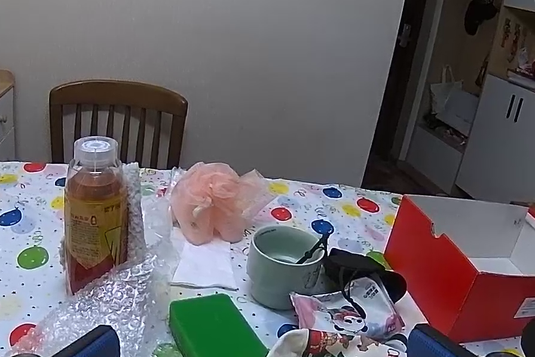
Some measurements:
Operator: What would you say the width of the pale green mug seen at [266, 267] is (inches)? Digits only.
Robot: 3.2
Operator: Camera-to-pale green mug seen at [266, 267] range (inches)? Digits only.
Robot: 18.8
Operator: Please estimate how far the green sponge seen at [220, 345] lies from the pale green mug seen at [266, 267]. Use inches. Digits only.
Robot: 4.3
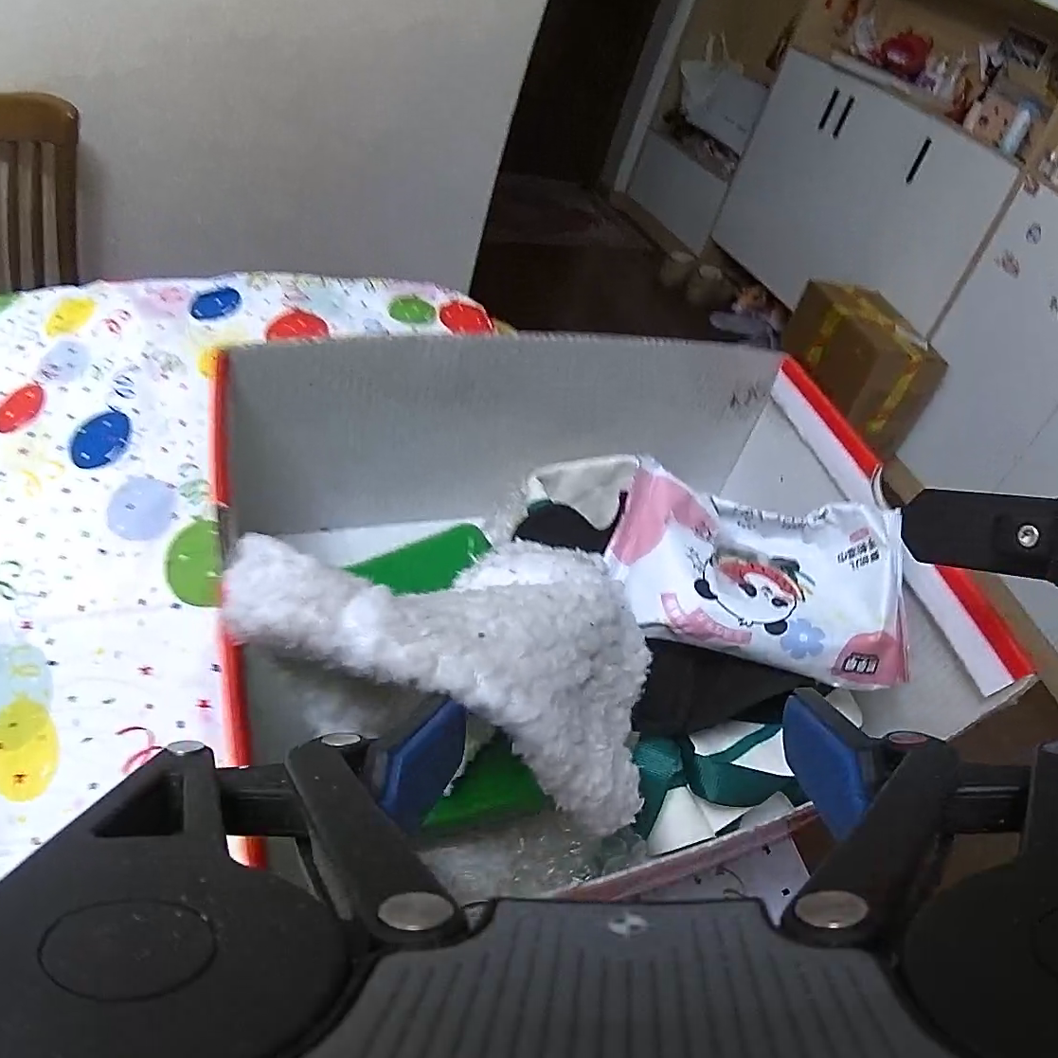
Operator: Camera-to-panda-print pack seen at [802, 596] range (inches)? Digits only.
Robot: 10.6
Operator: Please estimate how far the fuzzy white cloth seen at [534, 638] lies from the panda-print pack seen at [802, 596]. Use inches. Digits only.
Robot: 5.4
